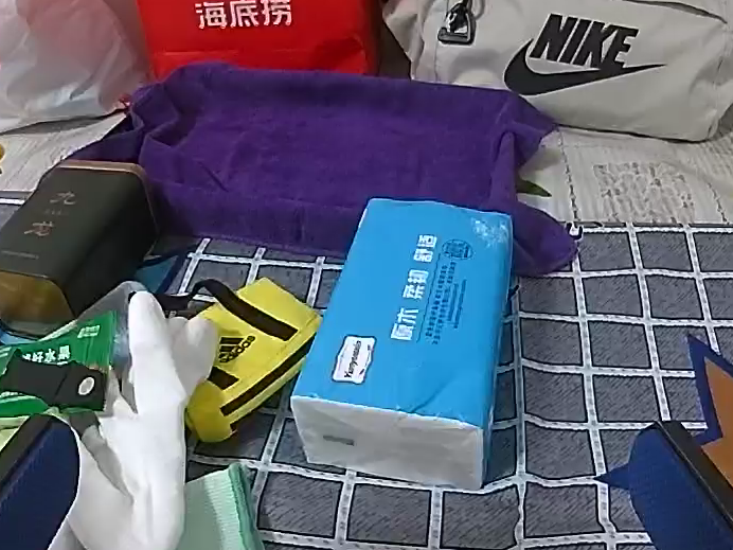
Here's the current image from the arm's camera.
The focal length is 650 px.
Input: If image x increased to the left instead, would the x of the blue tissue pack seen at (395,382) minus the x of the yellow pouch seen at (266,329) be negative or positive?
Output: negative
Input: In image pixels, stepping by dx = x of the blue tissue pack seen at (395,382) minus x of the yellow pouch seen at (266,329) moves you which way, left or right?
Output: right
